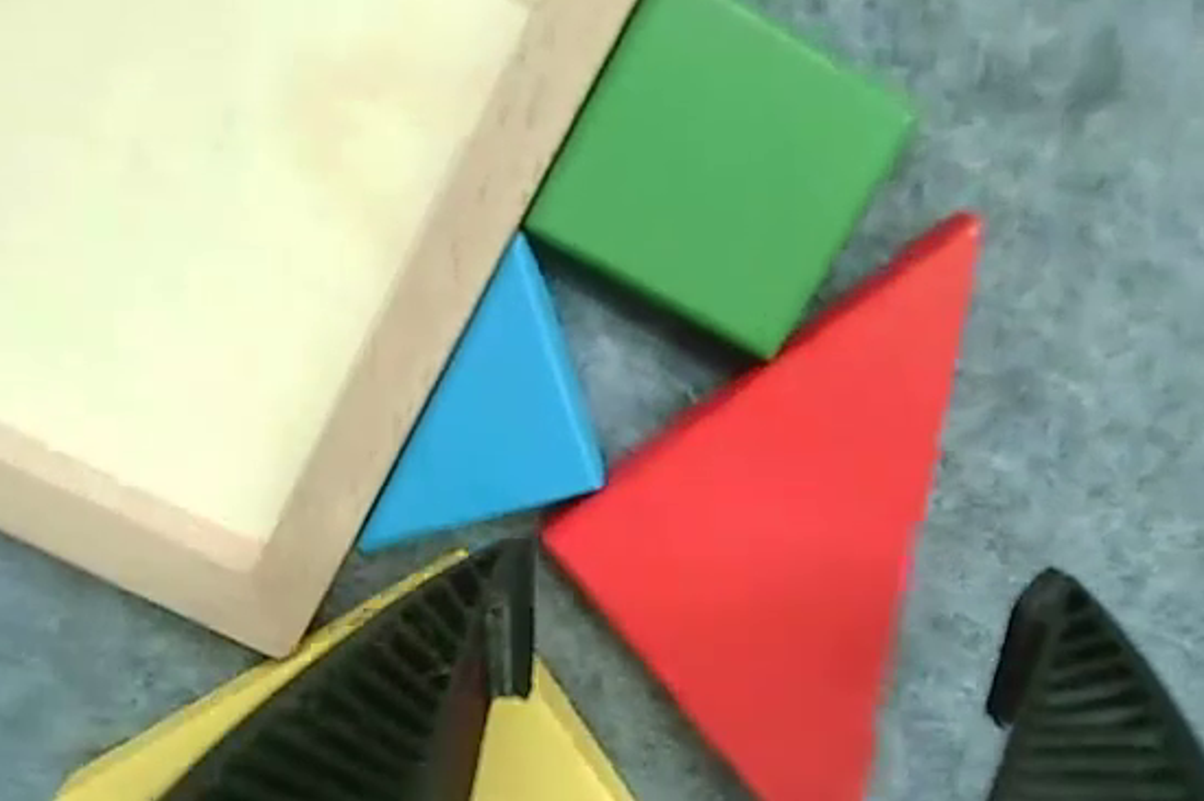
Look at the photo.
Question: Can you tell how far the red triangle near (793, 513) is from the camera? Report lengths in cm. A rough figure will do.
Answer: Around 13cm

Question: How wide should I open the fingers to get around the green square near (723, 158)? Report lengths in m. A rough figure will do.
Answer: Around 0.03m

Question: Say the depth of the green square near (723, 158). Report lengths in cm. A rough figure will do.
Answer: Around 12cm

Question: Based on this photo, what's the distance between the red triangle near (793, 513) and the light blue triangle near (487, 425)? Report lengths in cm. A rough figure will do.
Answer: Around 4cm

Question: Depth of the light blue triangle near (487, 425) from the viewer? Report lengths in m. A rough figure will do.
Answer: Around 0.13m

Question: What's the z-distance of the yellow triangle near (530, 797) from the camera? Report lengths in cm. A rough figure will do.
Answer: Around 14cm

